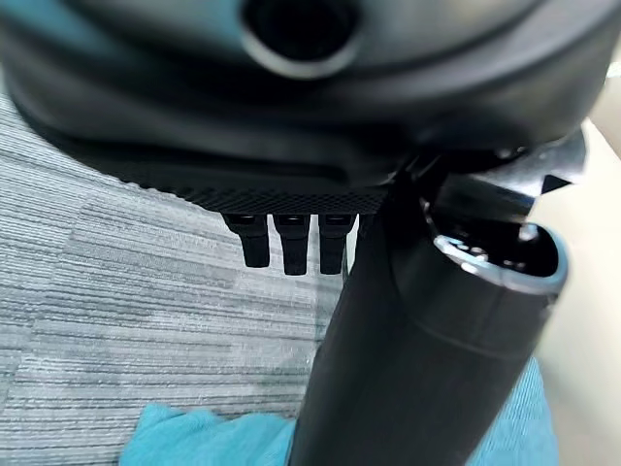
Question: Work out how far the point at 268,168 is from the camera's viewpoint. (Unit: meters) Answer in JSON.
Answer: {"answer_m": 0.059}

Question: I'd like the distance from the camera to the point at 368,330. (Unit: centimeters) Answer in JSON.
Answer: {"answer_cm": 7.3}

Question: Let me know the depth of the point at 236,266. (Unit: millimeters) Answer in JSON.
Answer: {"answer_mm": 582}

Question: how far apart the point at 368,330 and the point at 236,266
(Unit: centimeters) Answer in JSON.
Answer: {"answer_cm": 54.2}

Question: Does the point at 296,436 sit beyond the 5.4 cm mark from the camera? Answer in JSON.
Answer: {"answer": true}

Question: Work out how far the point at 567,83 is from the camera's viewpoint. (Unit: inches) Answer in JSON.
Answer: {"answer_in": 1.8}

